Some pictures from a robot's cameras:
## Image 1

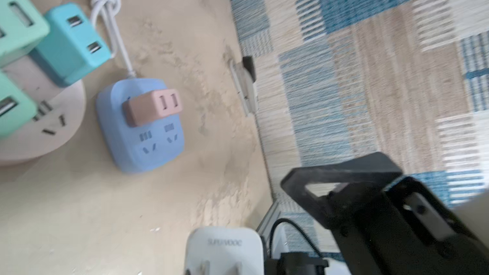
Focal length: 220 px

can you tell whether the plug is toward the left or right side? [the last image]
Left
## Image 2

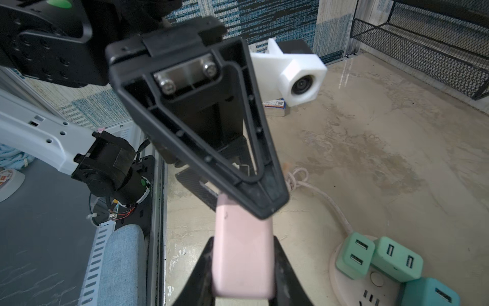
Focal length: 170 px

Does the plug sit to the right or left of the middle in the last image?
Right
